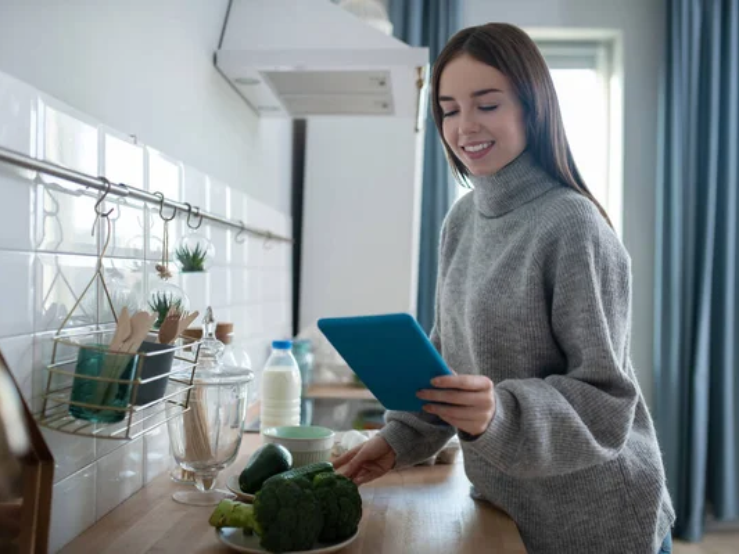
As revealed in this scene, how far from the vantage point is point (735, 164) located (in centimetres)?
293

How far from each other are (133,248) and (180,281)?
0.23m

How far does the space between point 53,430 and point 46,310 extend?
156 mm

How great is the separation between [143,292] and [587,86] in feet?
8.50

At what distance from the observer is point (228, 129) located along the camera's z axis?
185 cm

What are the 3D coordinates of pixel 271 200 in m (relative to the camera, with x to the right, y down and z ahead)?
(-0.33, -0.26, 2.37)

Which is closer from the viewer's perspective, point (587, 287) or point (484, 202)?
point (587, 287)

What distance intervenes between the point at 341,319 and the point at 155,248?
555 millimetres

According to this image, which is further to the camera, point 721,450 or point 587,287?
point 721,450

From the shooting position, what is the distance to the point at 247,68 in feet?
5.61

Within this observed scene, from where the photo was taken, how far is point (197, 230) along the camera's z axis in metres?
1.48

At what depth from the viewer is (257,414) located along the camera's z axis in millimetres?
1914

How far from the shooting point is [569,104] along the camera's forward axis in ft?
10.5

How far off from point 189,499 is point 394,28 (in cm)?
230

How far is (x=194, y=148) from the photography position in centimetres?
157

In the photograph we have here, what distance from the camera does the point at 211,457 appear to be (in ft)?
3.61

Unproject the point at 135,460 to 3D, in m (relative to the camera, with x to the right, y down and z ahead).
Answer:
(-0.38, 0.30, 1.15)

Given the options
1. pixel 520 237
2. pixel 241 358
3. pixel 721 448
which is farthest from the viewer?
pixel 721 448

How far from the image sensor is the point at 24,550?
720 mm

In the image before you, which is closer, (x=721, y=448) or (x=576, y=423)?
(x=576, y=423)

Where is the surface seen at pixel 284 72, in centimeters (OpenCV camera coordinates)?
(-21, -50, 177)

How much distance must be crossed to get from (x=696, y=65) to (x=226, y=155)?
6.83ft

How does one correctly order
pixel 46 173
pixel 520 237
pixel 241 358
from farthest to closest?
1. pixel 241 358
2. pixel 520 237
3. pixel 46 173
